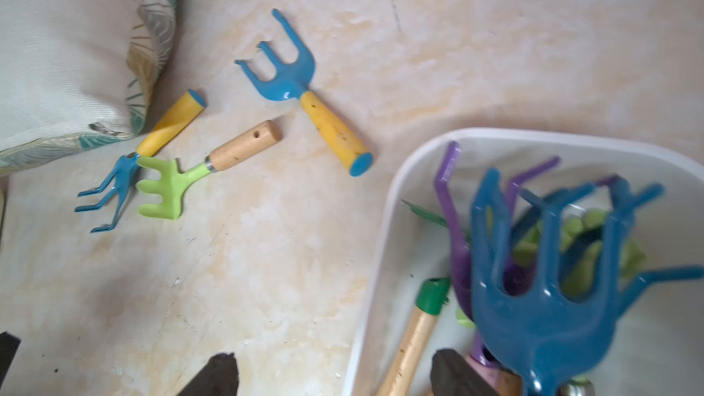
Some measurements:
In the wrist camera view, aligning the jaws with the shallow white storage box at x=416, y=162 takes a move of 0.05 m right and 0.04 m up.
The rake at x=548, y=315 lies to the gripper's right.
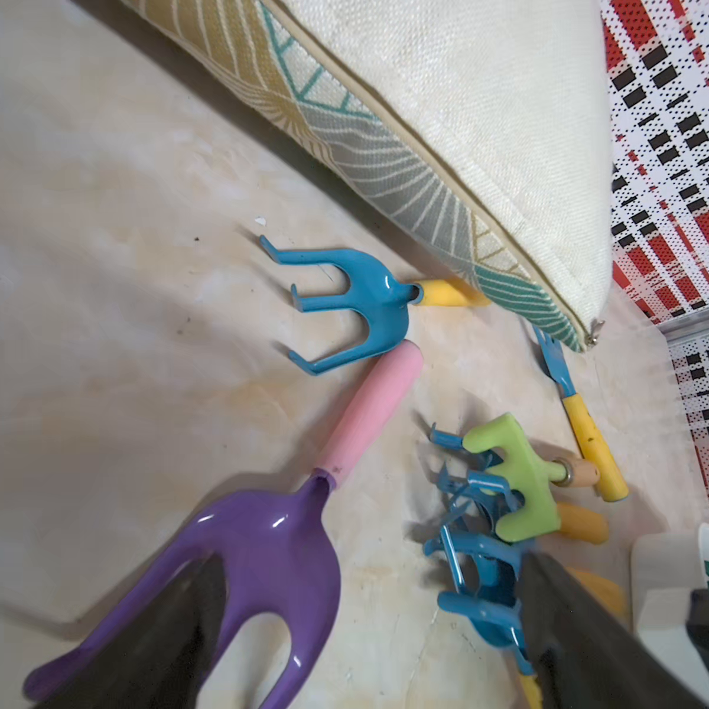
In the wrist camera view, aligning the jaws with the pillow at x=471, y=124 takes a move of 0.05 m right and 0.09 m up.
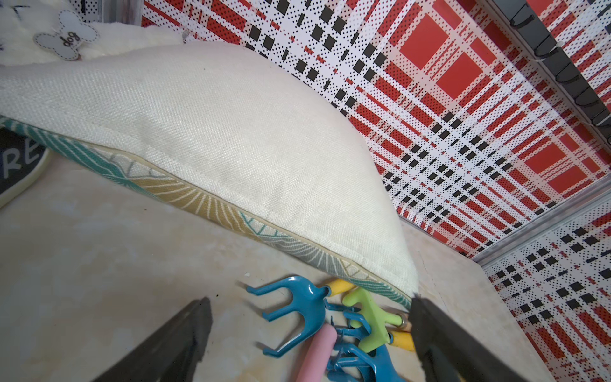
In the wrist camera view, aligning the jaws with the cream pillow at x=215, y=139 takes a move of 0.08 m left and 0.04 m up.
